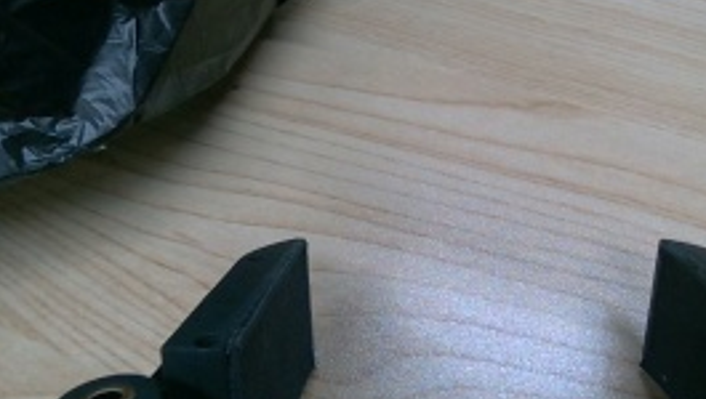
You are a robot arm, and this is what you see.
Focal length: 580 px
**From the viewpoint of this shot, is the spot at (x=25, y=272) under 2.4 inches away? Write 1 for yes and 0 for no.**
0

**Distance between the spot at (x=694, y=357) and the spot at (x=25, y=272) please
Report lengths in inches. Just the number.**
5.0

**Range to the spot at (x=675, y=355), in inches? Just the number.**
3.0

**how far away is the spot at (x=126, y=190) from the camera in this shot
Report lengths in inches. Just the number.**
5.5

**what is distance of the spot at (x=38, y=379) to the camera
Report lengths in inches. Just the number.**
4.6

**How far does the camera sit from the spot at (x=150, y=280), in inches? Just the number.**
4.9

**Distance of the spot at (x=694, y=357) from the lens, in inches? Just the number.**
2.8

